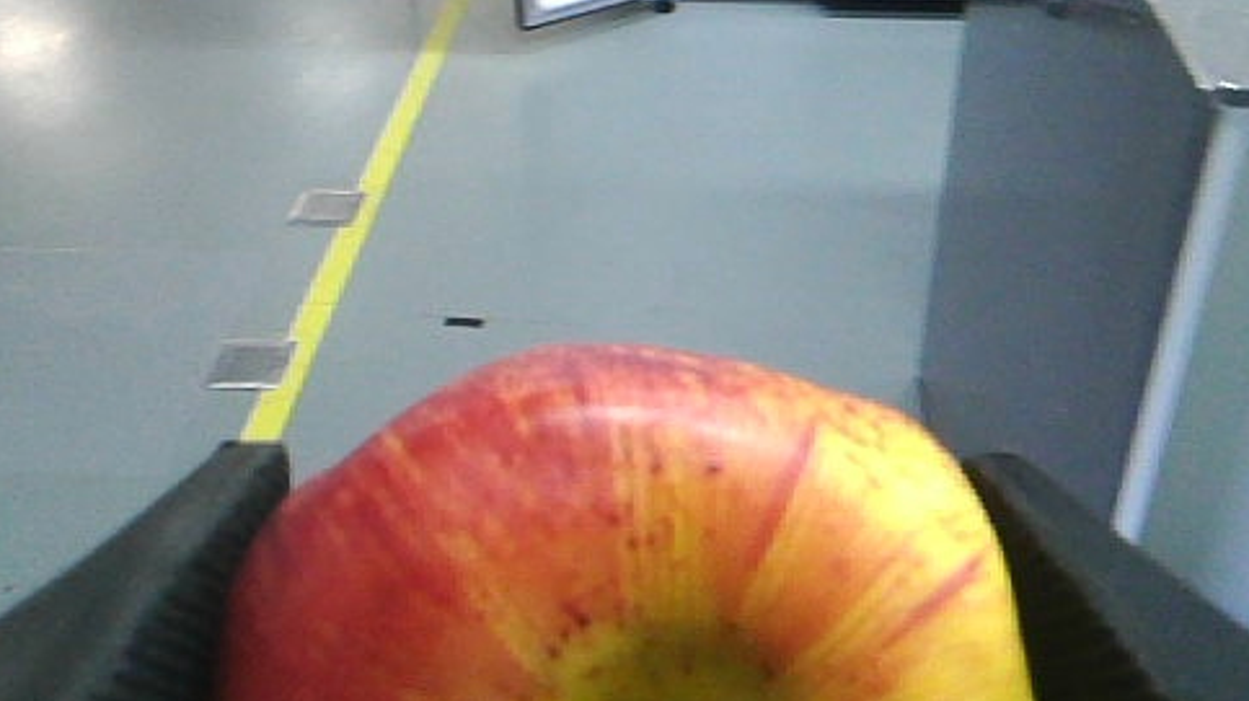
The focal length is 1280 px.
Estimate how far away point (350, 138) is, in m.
2.61
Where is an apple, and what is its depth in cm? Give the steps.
Pixel: (637, 611)
Edges: (228, 613), (1014, 613)
Size in the image = 1014 − 228 = 786 px
Actual size ≈ 6.2 cm
Depth = focal length × actual size ÷ size in the image = 1280 × 6.2 ÷ 786 = 10.1 cm
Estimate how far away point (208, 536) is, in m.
0.10
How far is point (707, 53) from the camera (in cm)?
287.7
